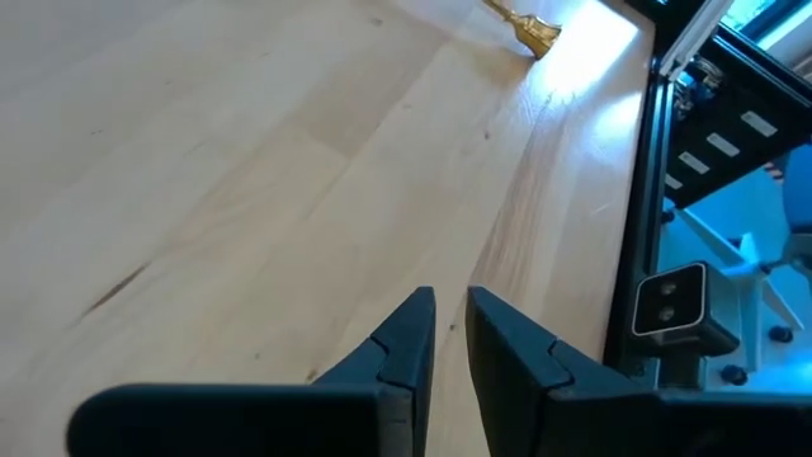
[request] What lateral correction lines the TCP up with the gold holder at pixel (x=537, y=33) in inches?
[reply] 3.6 in right or so.
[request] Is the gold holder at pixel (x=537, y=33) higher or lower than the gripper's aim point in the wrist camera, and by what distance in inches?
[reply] Roughly 3.7 in up.
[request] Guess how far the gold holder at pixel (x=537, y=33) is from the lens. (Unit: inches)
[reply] I'd estimate 12.9 in.
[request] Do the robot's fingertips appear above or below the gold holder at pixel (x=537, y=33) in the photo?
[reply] In the photo, the robot's fingertips are below the gold holder at pixel (x=537, y=33).
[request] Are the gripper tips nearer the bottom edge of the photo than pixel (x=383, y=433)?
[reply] No.
